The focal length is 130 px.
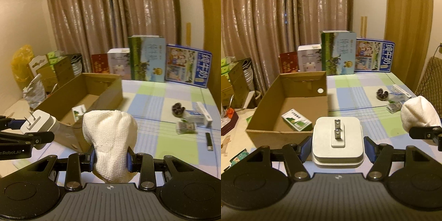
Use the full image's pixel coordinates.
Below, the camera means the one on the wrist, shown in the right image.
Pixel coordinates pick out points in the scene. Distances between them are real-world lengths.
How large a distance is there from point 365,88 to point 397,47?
0.528 meters

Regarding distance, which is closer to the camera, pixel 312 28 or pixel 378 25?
pixel 378 25

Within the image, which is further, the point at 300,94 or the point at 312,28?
the point at 312,28

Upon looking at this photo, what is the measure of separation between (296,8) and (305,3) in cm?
12.7

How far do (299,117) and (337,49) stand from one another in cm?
46.3

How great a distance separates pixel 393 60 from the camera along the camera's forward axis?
88.4cm

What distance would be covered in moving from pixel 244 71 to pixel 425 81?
6.271 feet

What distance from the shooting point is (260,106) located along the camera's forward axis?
1.171 ft

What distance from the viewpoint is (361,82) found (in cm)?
71.9

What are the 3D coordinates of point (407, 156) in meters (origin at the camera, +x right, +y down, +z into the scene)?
(0.052, 0.032, 0.073)

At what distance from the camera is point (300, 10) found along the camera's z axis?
1153 millimetres

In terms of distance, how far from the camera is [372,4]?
76.2 centimetres

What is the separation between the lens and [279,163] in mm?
340

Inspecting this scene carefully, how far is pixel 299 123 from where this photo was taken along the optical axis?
16.92 inches

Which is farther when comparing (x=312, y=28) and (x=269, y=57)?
(x=269, y=57)

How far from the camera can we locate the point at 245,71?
121.4 cm

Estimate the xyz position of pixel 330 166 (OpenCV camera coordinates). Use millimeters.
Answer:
(-1, 58, 122)
